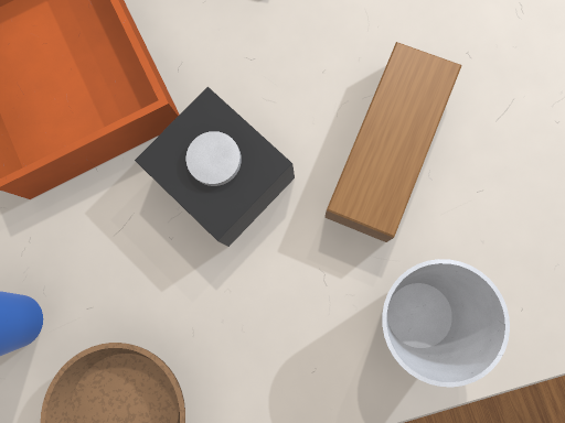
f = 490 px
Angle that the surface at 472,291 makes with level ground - 81°
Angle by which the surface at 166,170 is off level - 0°
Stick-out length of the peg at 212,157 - 0.8 centimetres
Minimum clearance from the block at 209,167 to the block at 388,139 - 3.9 centimetres
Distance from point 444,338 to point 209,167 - 24.0 centimetres
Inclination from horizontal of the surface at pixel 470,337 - 81°
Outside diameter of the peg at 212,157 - 4.3 centimetres
